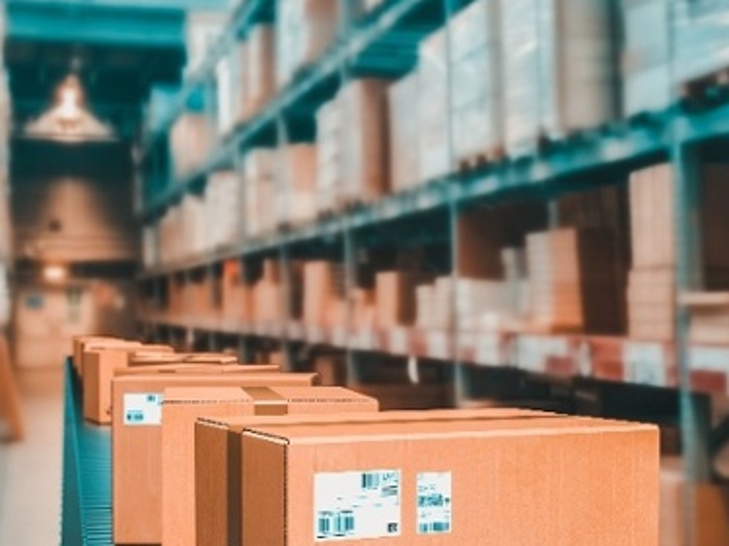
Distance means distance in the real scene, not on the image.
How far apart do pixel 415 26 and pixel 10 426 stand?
27.7ft

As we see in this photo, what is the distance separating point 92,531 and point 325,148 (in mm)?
4385

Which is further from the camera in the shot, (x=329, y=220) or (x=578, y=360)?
(x=329, y=220)

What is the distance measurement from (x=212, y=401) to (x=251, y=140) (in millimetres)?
7765

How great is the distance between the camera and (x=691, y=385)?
310 cm

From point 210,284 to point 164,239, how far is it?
11.2 ft

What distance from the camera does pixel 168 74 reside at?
53.9 feet

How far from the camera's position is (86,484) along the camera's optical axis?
267cm

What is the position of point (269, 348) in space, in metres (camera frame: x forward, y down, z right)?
(10.01, 0.68, -0.85)

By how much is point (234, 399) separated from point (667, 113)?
1909 mm

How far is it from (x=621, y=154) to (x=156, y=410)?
1.84 meters

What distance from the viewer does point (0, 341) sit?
1342 centimetres

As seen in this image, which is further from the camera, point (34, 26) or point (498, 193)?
point (34, 26)

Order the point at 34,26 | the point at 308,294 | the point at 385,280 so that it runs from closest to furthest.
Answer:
the point at 385,280 → the point at 308,294 → the point at 34,26

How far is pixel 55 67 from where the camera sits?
1670cm

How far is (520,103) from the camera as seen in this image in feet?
13.0

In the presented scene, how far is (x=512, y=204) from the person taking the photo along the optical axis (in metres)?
5.04

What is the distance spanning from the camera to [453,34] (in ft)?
14.7

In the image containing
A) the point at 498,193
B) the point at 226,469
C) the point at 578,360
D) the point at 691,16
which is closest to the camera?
the point at 226,469

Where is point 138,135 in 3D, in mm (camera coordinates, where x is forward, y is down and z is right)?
(17824, -2146, -3520)

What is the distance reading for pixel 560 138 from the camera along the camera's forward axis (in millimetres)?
3747

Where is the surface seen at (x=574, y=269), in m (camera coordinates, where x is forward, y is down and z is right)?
(3.89, -0.01, 0.73)

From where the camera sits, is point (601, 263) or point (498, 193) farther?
point (498, 193)
